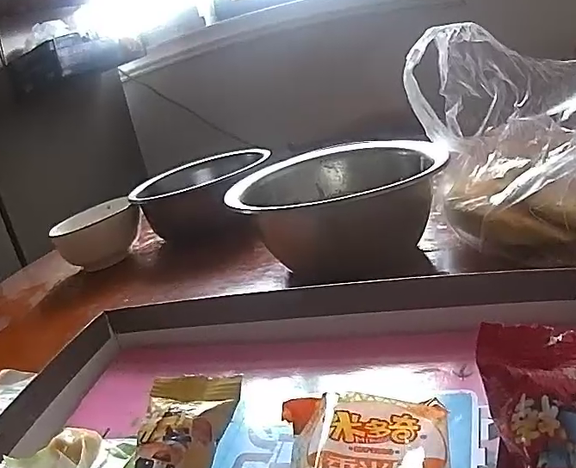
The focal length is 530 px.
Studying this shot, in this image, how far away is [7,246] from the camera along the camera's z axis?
3.190ft

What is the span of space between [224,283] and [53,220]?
0.82 metres

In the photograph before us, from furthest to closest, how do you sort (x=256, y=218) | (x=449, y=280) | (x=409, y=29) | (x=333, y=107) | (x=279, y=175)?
(x=333, y=107) > (x=409, y=29) > (x=279, y=175) > (x=256, y=218) > (x=449, y=280)

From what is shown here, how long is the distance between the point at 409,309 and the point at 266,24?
1.20 meters

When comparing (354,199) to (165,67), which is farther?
(165,67)

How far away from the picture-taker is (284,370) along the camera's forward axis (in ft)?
0.89

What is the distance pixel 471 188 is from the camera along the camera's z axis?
1.195 ft

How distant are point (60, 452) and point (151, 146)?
134.3cm

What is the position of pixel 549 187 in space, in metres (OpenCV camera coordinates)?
(0.145, -0.031, 0.274)

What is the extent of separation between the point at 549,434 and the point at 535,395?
10mm

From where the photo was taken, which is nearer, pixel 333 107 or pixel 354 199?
pixel 354 199

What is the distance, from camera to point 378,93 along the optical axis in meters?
1.30

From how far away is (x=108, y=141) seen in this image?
132.9cm

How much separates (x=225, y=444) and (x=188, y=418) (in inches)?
2.42

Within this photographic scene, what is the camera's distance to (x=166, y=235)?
0.58 meters

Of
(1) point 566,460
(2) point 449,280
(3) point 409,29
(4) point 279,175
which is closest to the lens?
(1) point 566,460

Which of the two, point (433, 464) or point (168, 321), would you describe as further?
point (168, 321)

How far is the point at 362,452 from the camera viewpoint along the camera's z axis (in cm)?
10.4

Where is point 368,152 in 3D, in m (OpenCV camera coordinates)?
(0.069, -0.073, 0.464)

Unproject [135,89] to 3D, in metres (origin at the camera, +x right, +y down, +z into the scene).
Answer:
(-0.433, -0.421, 1.421)

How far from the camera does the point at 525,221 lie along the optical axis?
1.109ft

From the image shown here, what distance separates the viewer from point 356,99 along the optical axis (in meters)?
1.32

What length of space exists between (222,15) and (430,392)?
1.39 meters
